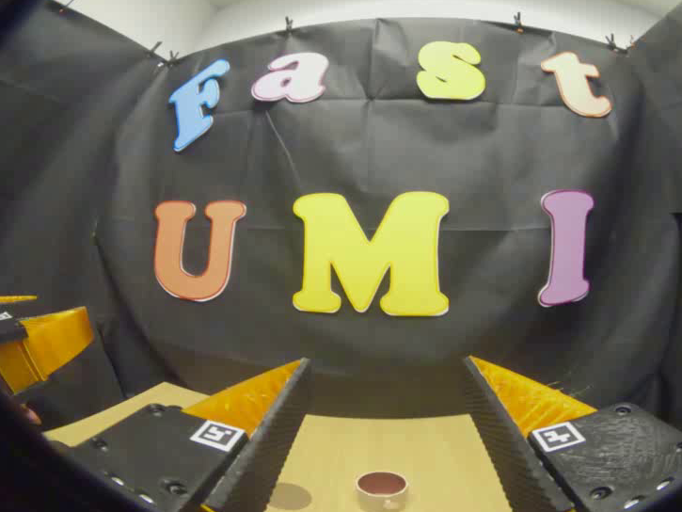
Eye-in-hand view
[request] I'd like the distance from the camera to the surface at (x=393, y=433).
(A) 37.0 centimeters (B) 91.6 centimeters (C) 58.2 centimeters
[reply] (C) 58.2 centimeters
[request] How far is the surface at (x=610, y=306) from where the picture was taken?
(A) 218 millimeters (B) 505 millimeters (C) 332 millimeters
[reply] (B) 505 millimeters
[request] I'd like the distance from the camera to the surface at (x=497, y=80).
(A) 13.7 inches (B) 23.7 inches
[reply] (B) 23.7 inches
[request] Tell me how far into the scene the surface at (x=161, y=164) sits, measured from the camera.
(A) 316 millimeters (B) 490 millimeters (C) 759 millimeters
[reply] (C) 759 millimeters
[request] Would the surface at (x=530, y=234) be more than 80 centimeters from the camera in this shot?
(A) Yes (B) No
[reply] (B) No
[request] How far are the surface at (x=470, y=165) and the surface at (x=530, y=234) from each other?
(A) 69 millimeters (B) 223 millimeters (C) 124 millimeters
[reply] (B) 223 millimeters
